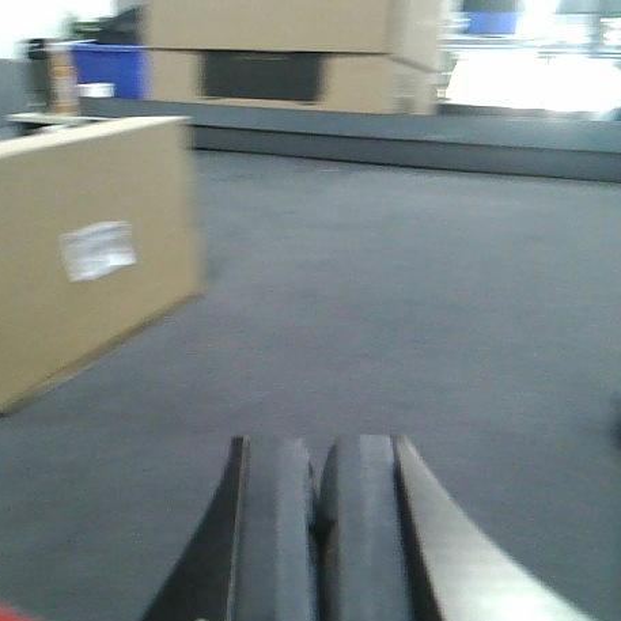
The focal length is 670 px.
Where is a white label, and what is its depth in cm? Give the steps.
Position in the image: (98, 249)
Edges: (91, 224), (106, 275)
Size in pixels = √((106 − 91)² + (275 − 224)²) = 53 px
Real size ≈ 4.3 cm
Depth = focal length × real size / size in pixels = 670 × 4.3 / 53 = 54.4 cm
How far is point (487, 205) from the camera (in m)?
0.824
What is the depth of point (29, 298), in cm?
46.0
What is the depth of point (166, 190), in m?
0.524
